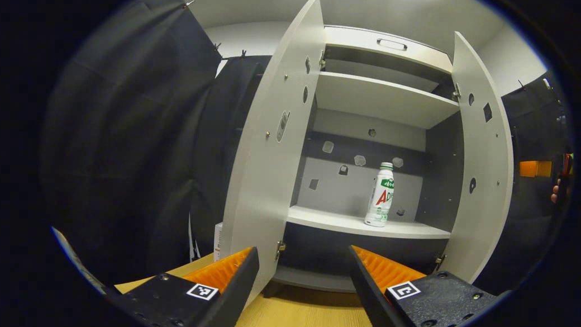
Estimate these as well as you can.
(1) The spot at (x=238, y=127) farther than the spot at (x=368, y=51) by?
A: 50.7 centimetres
B: 27.1 centimetres
C: 94.8 centimetres
D: 14.5 centimetres
Solution: A
(2) camera to the spot at (x=313, y=65) distance pls
A: 36.2 centimetres
B: 73.8 centimetres
Solution: A
(3) As seen in the photo, which lies farther from the camera: the spot at (x=300, y=147) or the spot at (x=186, y=115)?
A: the spot at (x=186, y=115)
B: the spot at (x=300, y=147)
Solution: A
(4) Say the depth of the pale cabinet at pixel (x=389, y=51).
A: 41.7 centimetres
B: 24.3 centimetres
Solution: A
